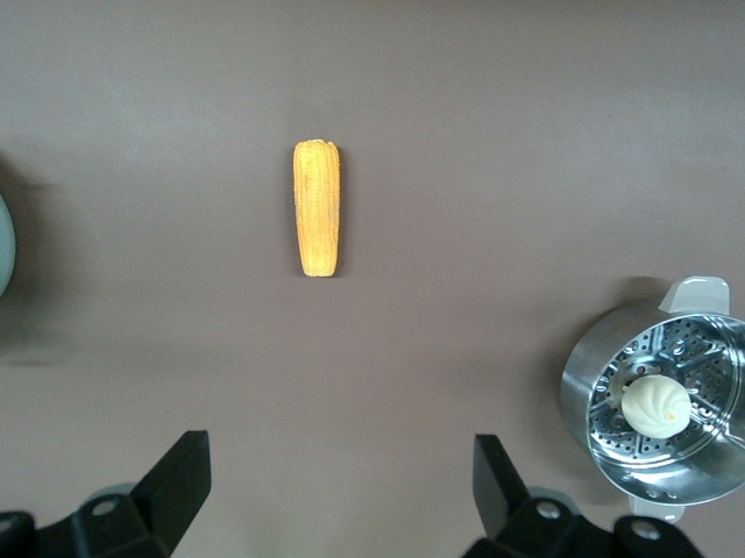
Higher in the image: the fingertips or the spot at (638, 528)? The fingertips
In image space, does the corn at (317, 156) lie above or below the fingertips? Above
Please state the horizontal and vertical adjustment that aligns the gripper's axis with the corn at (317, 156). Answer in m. Left 0.049m, then up 0.157m
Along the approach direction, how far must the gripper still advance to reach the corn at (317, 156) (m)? About 0.348m
